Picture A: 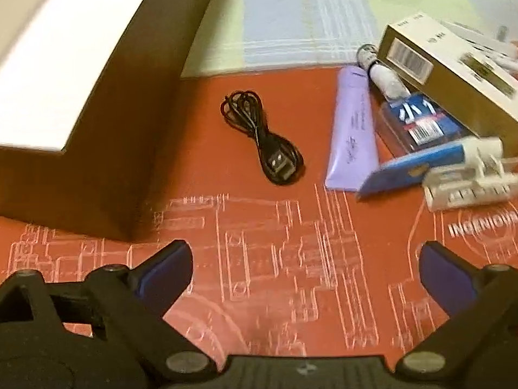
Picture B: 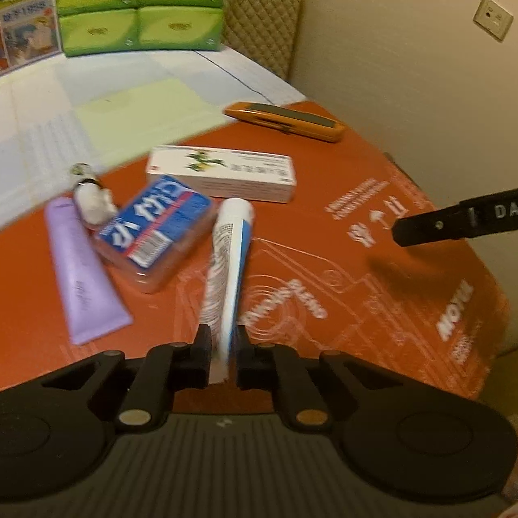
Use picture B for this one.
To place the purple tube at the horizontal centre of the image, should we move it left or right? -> right
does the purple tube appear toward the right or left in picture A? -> right
